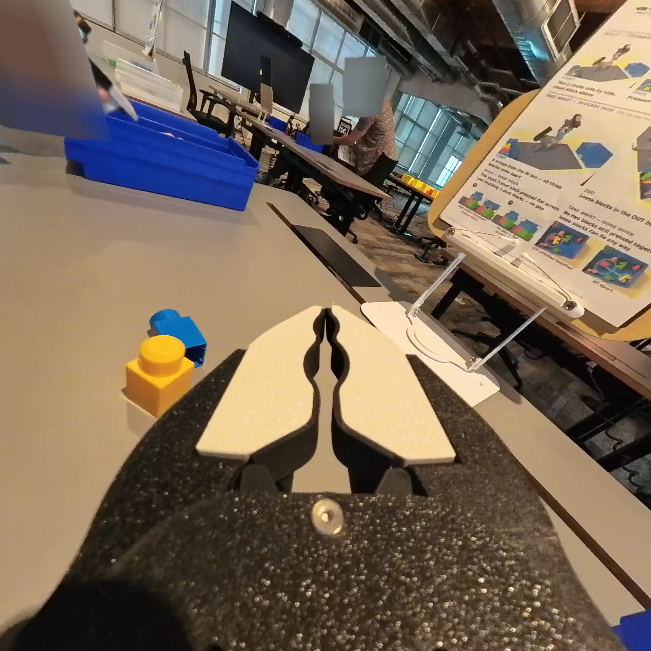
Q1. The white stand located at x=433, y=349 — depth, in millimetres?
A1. 437

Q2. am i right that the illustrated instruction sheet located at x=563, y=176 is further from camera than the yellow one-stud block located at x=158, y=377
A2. yes

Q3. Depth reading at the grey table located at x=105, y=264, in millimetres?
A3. 312

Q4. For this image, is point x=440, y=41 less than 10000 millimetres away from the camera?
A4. yes

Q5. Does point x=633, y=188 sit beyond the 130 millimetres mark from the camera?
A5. yes

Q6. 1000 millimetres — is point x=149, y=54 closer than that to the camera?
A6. no

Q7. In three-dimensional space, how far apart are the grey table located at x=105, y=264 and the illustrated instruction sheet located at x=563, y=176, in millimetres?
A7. 584

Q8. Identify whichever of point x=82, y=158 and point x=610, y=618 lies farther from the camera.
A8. point x=82, y=158

